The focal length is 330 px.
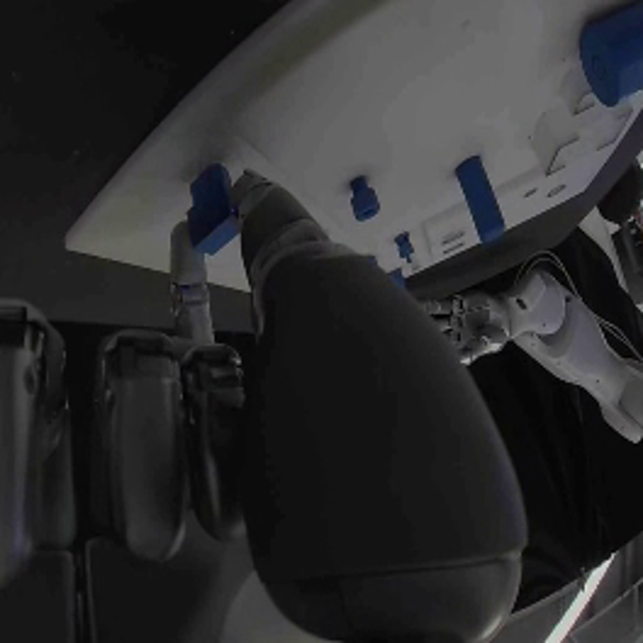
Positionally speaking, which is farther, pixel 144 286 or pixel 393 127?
pixel 144 286

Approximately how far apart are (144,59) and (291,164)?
6.4cm

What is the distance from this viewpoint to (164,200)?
0.14 meters

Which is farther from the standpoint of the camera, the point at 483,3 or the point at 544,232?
the point at 544,232

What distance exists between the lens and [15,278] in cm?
14.1

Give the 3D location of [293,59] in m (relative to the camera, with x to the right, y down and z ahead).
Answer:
(-0.006, -0.062, 0.085)

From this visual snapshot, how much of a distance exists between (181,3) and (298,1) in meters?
0.04

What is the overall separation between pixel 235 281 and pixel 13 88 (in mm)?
201

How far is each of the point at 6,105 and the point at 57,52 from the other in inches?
1.06

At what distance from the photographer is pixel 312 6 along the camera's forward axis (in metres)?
0.08

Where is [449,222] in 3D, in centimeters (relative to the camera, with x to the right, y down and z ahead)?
(11.5, -6.8, 27.8)

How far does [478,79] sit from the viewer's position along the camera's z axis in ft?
0.37

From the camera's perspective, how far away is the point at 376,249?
0.995 ft

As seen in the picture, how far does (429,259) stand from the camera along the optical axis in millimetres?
389

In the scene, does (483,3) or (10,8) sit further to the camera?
(483,3)

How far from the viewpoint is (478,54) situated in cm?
10.1

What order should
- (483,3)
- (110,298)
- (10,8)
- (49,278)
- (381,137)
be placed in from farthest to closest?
(110,298), (49,278), (381,137), (483,3), (10,8)

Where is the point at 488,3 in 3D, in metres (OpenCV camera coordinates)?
(0.059, -0.080, 0.082)

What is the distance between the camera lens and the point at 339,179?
5.83 inches

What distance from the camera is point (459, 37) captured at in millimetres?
92

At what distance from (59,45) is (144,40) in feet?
0.09

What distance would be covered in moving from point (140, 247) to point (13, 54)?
0.11m

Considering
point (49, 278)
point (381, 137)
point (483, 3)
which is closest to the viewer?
point (483, 3)
